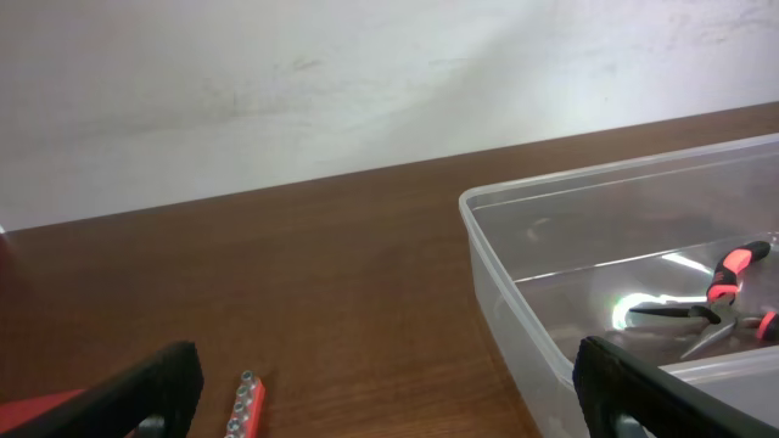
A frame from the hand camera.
Please say distance from gripper finger tip until the pliers. Reply in plain English.
=> The fingertips are 30.3 centimeters from the pliers.
